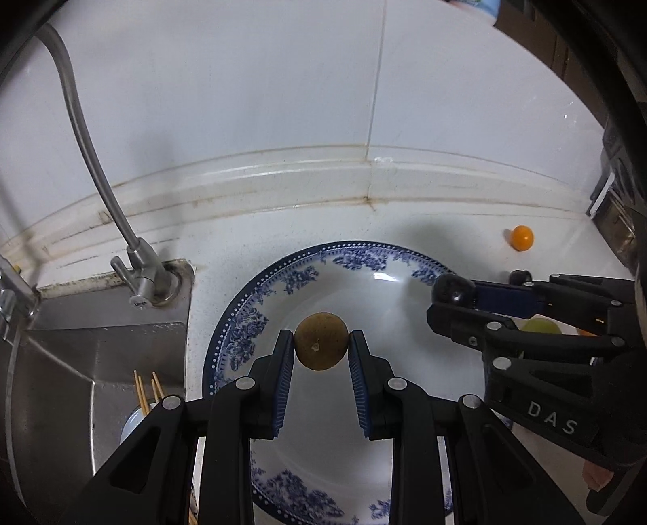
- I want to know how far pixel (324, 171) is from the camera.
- 23.4cm
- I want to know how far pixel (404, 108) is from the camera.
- 19.8cm
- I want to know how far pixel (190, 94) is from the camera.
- 15.0cm
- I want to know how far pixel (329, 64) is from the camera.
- 15.6cm
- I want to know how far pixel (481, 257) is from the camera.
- 22.6cm
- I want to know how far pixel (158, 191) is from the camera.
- 20.7cm
